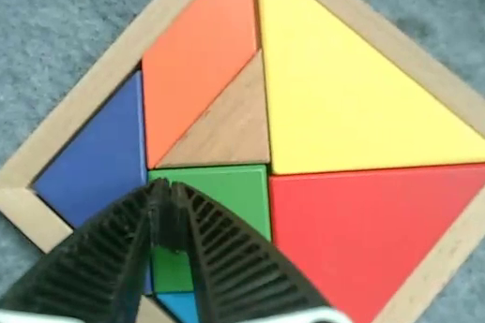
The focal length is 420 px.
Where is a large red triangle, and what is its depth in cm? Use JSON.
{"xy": [365, 224], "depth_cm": 12.3}
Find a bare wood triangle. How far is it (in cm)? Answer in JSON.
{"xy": [230, 130], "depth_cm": 12.7}
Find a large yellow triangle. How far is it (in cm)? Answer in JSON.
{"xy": [337, 92], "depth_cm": 12.7}
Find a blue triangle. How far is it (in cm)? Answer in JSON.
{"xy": [98, 164], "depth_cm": 12.8}
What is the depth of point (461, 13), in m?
0.140
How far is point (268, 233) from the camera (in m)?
0.124
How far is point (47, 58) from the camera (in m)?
0.140
